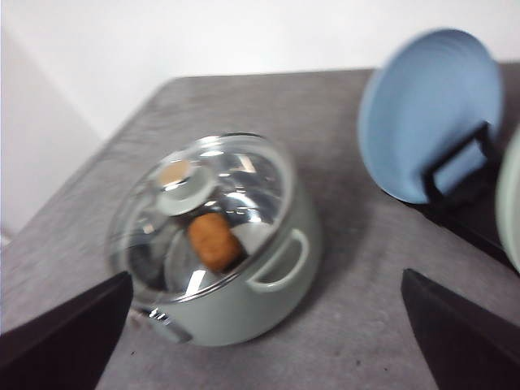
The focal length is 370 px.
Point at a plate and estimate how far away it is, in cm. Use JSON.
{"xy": [439, 87], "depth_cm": 44.3}
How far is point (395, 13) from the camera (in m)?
0.633
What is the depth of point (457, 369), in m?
0.086
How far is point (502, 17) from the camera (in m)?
0.559
